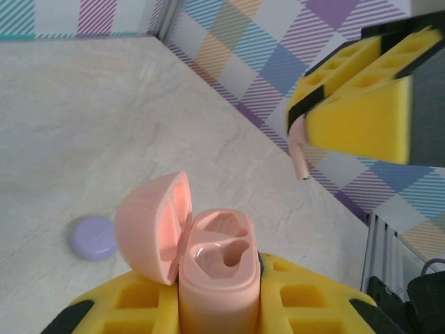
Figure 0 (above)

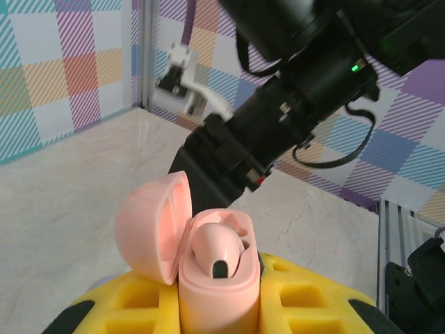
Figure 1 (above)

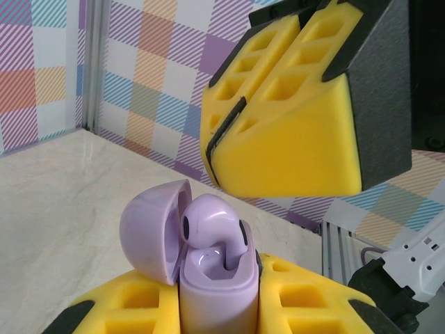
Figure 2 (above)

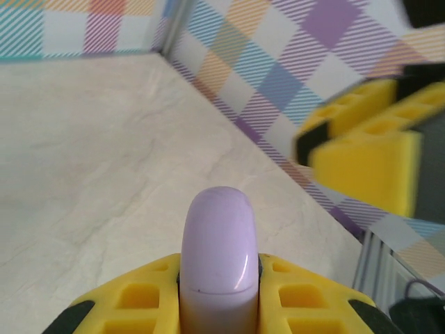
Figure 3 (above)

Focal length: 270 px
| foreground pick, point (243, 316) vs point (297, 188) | Point (243, 316). |
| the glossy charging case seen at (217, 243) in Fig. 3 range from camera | 0.065 meters. |
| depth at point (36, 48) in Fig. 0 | 0.463 meters. |
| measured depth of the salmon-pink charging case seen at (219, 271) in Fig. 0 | 0.072 meters. |
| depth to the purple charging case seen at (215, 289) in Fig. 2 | 0.060 meters. |
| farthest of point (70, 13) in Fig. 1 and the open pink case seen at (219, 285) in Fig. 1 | Point (70, 13) in Fig. 1. |
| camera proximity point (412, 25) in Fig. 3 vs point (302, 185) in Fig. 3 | Point (412, 25) in Fig. 3. |
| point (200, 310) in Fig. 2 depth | 0.061 meters. |
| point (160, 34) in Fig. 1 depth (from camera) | 0.760 meters. |
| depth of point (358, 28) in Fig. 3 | 0.544 meters. |
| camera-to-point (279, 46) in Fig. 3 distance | 0.639 meters. |
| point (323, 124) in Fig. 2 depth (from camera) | 0.064 meters. |
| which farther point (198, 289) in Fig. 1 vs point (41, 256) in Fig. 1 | Point (41, 256) in Fig. 1. |
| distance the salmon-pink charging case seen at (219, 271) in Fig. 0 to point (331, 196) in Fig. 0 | 0.613 meters. |
